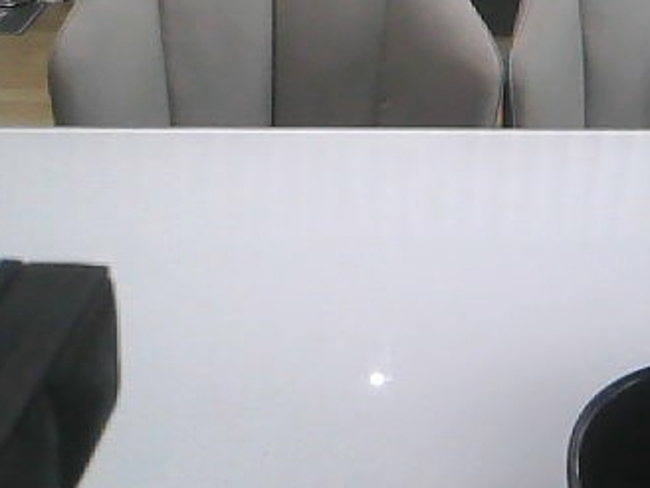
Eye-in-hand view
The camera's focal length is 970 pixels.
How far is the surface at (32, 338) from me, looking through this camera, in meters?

0.102 m.

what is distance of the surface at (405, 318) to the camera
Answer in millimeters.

618 mm.

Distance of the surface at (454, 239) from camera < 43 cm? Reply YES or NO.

NO.

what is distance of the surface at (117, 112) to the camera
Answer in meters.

1.039 m.

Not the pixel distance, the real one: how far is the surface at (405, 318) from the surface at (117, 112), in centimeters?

53.1 cm.

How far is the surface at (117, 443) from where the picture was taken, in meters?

0.518 m.

